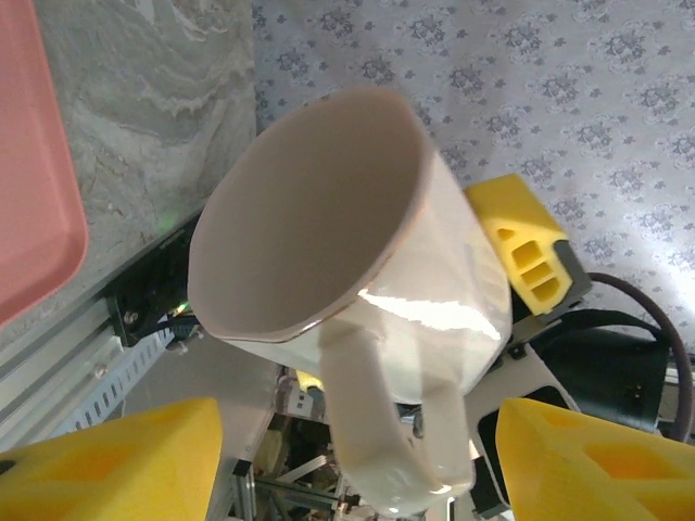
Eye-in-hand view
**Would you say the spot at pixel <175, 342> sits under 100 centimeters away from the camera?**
Yes.

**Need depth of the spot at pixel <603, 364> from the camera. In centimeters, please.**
23.5

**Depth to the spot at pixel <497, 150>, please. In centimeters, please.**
64.8

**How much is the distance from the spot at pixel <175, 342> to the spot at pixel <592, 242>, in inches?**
25.2

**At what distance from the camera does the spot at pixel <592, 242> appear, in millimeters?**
690

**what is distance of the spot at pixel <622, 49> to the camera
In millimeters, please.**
554

